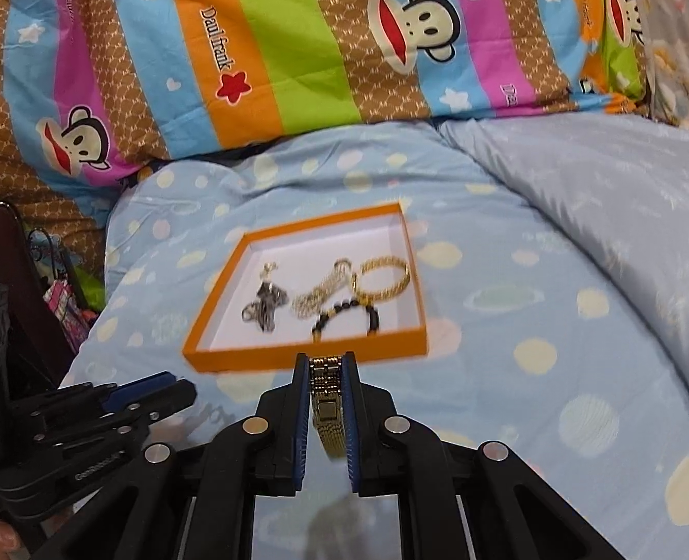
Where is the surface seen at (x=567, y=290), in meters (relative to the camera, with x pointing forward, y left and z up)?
(0.239, -0.202, -0.008)

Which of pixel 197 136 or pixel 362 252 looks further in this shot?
pixel 197 136

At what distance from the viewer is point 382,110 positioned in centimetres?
56.3

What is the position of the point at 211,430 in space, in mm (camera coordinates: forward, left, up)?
(215, 103, -118)

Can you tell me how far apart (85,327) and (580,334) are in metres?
0.771

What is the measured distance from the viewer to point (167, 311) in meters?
0.359

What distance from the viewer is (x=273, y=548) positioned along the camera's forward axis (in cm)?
13.7

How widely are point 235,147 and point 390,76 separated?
1.117 ft

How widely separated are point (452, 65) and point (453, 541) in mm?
722

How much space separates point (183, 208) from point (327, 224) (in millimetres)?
385

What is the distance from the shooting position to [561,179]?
32.9 centimetres

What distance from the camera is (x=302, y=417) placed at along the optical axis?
0.288 feet

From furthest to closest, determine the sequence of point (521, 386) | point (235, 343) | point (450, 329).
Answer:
point (235, 343), point (450, 329), point (521, 386)

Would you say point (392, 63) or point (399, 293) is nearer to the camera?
point (399, 293)

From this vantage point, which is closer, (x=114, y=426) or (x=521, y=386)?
(x=114, y=426)

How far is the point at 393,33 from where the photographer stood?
1.566 feet

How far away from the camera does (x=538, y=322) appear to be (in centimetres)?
22.4

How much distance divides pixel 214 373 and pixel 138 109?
594 millimetres

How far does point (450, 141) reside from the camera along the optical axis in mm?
560

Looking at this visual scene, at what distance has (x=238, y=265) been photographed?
37.7 cm

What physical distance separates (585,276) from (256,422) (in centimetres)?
30.9

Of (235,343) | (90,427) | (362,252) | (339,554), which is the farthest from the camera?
(362,252)

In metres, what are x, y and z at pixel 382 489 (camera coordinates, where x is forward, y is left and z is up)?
(0.064, -0.010, -0.049)
